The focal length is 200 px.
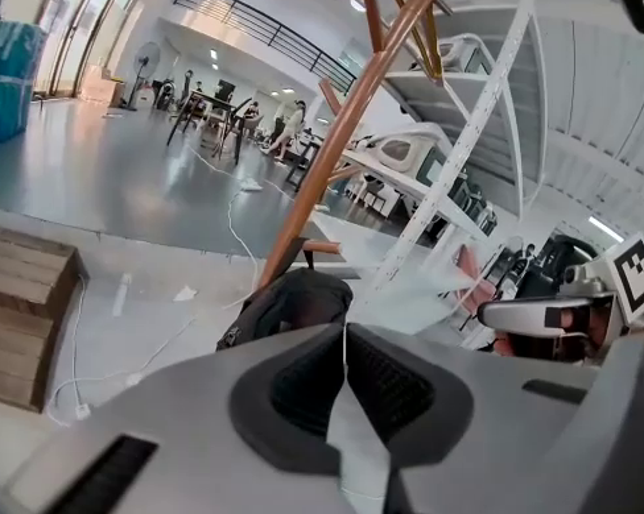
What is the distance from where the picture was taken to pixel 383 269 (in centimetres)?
59.7

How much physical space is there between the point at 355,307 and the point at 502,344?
515 millimetres

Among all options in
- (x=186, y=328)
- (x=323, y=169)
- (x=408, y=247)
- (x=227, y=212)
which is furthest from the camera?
(x=227, y=212)

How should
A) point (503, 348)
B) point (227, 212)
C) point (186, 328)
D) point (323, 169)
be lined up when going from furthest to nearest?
1. point (227, 212)
2. point (186, 328)
3. point (323, 169)
4. point (503, 348)

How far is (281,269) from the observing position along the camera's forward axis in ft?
1.100

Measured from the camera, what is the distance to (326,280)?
36.7 cm

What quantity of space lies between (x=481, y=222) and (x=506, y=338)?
1463 millimetres

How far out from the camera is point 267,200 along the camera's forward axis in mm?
1952

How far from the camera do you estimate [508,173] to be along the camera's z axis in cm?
84.3

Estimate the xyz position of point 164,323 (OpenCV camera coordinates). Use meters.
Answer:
(-0.755, 0.339, 0.825)

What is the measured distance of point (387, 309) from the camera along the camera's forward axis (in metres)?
1.532

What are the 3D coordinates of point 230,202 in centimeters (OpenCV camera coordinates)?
(-77.6, -44.1, 155.5)

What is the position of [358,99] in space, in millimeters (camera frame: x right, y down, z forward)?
(47, -214, 216)

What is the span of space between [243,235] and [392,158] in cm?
100.1

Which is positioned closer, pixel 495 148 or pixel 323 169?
pixel 323 169

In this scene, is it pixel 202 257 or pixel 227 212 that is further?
pixel 227 212

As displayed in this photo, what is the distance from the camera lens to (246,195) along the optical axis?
5.971 feet

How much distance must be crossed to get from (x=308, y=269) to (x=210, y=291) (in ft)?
3.238

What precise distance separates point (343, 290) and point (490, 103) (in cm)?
63.3

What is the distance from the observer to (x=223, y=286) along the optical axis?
1.118m

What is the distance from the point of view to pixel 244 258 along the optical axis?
1.079 m

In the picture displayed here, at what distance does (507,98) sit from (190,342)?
1563 millimetres

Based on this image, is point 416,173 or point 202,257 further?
point 202,257
